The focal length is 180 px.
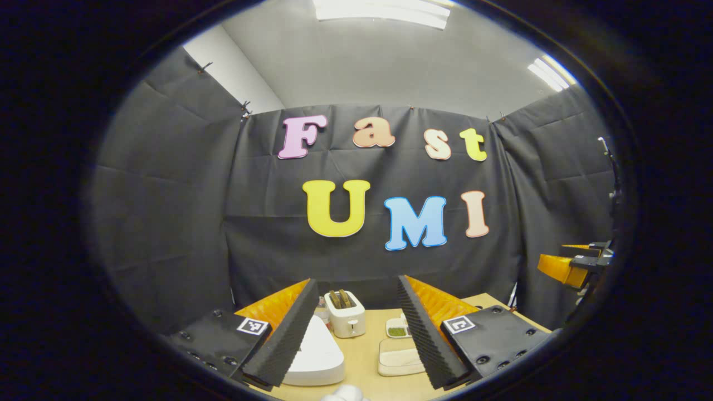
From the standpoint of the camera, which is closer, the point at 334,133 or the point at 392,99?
the point at 334,133

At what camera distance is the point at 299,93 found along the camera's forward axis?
90.14 inches

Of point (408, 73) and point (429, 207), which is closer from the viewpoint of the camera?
point (429, 207)

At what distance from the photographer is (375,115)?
0.98 metres

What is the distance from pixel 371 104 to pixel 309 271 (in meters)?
1.21

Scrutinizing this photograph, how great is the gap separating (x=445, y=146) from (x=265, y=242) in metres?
1.22

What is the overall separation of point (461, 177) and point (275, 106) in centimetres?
285.5

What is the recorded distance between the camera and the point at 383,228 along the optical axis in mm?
880

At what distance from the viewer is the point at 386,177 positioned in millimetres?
913

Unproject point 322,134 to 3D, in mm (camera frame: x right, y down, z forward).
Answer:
(-201, -448, 961)

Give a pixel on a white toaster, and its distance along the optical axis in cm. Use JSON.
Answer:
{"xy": [345, 314], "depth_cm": 52.0}

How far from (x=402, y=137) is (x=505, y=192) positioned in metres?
0.77

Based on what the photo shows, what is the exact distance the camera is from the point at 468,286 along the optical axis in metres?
0.73

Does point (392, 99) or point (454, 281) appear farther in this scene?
point (392, 99)

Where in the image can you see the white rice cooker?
[315,356]

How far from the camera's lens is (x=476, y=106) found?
191.0 centimetres

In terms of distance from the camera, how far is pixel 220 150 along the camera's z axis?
2.653 feet

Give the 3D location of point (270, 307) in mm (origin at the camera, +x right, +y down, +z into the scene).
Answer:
(-59, 82, 90)

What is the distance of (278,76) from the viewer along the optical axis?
1.84m
